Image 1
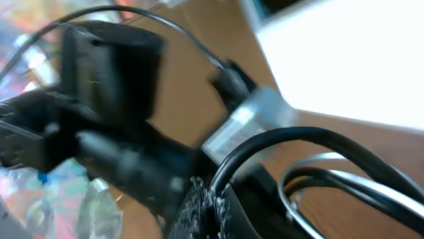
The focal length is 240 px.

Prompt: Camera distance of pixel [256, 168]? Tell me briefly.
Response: About 17.3 cm.

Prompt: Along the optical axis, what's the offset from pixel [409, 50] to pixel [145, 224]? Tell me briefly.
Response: My estimate is 25.2 cm.

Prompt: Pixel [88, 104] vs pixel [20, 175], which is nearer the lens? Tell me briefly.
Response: Going with pixel [88, 104].

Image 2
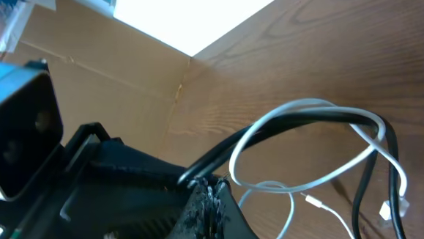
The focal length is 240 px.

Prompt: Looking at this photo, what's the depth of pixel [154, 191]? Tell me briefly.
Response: 12.0 cm.

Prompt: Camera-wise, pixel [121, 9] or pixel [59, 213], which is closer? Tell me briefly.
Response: Should be pixel [59, 213].

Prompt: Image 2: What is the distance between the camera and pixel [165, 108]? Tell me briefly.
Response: Approximately 97.6 cm.

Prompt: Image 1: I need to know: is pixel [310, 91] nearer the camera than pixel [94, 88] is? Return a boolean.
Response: false

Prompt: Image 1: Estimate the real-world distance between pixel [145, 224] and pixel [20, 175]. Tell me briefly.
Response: roughly 50.0 cm

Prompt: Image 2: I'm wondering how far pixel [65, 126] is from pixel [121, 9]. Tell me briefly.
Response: About 46.3 cm apart.

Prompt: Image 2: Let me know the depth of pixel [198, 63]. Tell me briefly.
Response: The depth is 92.6 cm.

